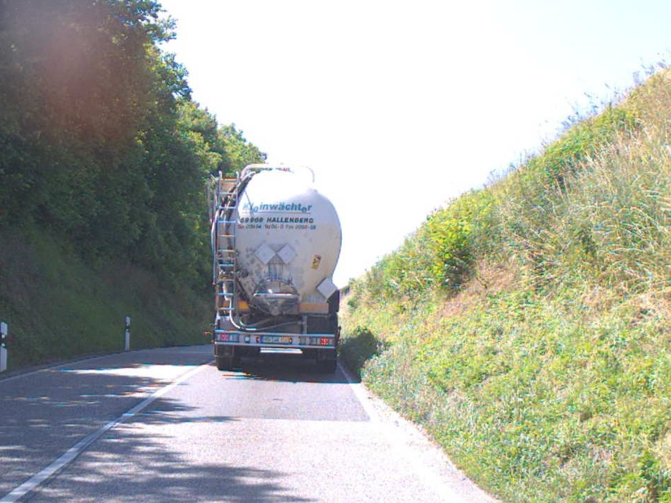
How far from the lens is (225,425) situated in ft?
41.8

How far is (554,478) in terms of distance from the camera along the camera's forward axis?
336 inches

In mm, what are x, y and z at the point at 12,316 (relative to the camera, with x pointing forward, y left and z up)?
(26833, 7735, -1467)

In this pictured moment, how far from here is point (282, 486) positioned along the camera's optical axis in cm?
892

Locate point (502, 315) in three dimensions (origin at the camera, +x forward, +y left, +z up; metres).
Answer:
(14.28, -2.07, -0.76)

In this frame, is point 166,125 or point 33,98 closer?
point 33,98

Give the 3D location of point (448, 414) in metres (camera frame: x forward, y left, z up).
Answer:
(11.52, -1.14, -1.58)

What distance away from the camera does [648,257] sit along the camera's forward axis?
1123cm

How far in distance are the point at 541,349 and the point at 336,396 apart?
249 inches

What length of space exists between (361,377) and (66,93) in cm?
1872

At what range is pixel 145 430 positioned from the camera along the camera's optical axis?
12123mm

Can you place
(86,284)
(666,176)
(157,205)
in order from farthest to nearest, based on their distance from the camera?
(157,205) → (86,284) → (666,176)

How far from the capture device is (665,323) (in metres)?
10.1

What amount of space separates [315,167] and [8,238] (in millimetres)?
12218

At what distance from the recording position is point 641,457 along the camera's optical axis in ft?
26.2

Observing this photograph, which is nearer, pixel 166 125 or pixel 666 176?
pixel 666 176

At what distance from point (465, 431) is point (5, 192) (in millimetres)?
23370

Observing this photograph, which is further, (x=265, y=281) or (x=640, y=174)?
(x=265, y=281)

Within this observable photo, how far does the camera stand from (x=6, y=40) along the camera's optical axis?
28642 mm

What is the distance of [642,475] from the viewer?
765 centimetres

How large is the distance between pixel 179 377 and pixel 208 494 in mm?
12197

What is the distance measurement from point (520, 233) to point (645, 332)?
3905mm

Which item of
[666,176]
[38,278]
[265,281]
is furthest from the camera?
[38,278]
